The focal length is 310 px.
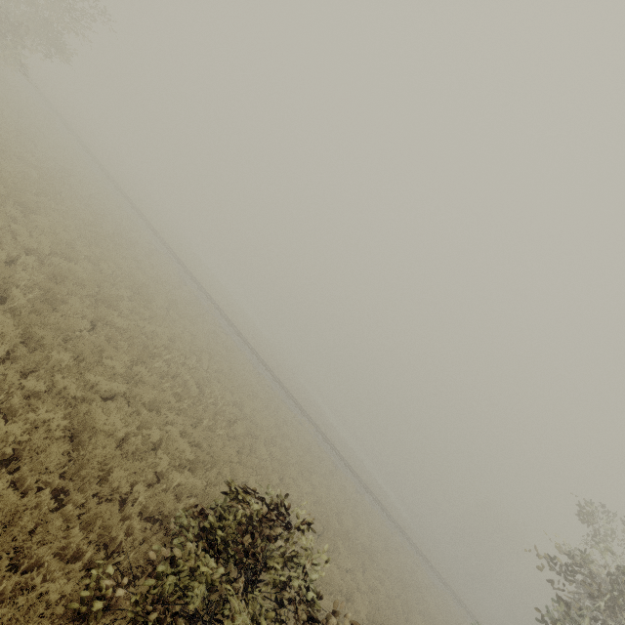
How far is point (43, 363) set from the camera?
668 cm

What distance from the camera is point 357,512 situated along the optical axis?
22688mm

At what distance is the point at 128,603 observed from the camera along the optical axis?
186 inches

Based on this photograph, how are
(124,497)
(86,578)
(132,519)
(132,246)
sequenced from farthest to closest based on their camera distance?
(132,246) > (124,497) > (132,519) > (86,578)

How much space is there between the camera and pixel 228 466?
10336 mm

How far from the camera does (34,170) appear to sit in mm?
14586

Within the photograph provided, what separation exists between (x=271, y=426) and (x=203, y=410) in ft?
26.8

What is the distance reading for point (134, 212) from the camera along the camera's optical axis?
28.4 metres

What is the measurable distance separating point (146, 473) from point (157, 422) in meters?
1.79

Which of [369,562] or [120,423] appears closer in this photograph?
[120,423]

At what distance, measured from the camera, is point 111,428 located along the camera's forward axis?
6.75 meters

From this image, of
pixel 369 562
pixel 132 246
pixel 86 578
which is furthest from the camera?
pixel 132 246

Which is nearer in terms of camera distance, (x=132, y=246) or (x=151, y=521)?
(x=151, y=521)

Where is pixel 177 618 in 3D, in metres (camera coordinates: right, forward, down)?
(-1.80, 4.15, 4.06)

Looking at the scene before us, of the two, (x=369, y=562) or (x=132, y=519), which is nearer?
(x=132, y=519)

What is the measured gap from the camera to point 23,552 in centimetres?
441

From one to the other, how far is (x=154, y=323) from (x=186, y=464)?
23.8 ft

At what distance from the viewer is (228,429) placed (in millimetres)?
13023

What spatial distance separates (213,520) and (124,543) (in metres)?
2.44

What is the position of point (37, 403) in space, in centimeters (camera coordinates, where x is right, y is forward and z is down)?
(-551, 626, 183)

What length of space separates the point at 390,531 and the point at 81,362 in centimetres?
2965

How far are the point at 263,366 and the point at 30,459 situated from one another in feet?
80.1

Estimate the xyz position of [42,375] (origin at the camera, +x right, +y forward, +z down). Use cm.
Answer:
(-585, 677, 136)
